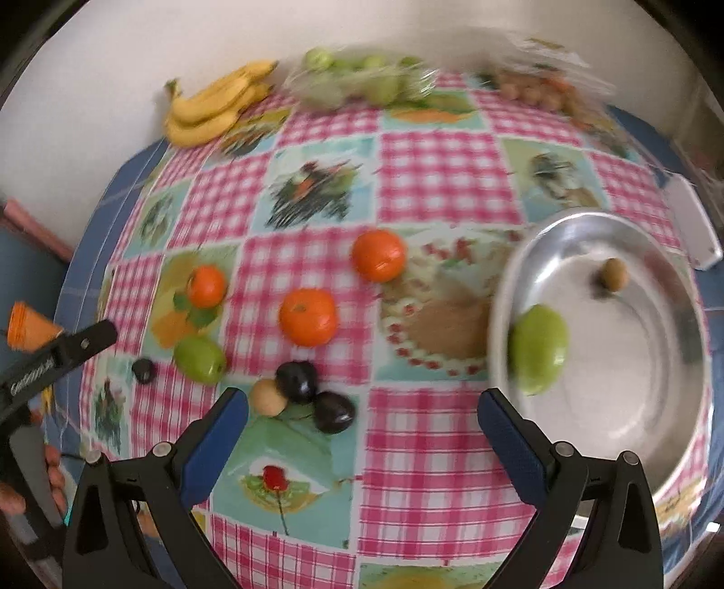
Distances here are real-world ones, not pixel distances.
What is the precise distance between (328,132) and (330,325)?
8.92 inches

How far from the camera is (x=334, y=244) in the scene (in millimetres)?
212

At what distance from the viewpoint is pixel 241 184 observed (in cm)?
26.3

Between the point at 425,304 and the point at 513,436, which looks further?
the point at 425,304

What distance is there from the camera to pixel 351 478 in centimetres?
15.4

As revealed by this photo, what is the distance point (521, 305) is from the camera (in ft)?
0.523

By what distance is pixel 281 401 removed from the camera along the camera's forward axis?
0.536 feet

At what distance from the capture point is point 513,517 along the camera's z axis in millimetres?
123

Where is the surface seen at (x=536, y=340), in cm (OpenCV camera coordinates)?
(9.8, 1.6, 13.1)

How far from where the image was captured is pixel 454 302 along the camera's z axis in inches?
7.09

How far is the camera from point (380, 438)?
161mm

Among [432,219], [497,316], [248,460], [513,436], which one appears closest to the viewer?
[513,436]

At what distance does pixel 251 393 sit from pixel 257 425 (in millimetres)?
29

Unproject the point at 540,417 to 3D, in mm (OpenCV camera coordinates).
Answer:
(117, 69, 143)

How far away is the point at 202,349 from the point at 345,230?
0.469 feet

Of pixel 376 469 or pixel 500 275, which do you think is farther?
pixel 500 275

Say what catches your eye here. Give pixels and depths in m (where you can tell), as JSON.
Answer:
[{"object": "green fruit", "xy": [538, 349], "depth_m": 0.130}, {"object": "pale round fruit", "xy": [269, 397], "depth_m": 0.163}, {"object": "small brown fruit", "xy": [614, 274]}, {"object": "metal bowl", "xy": [669, 435]}, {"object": "checked cloth", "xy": [434, 453], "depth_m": 0.151}]

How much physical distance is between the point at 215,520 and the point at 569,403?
28.1 centimetres
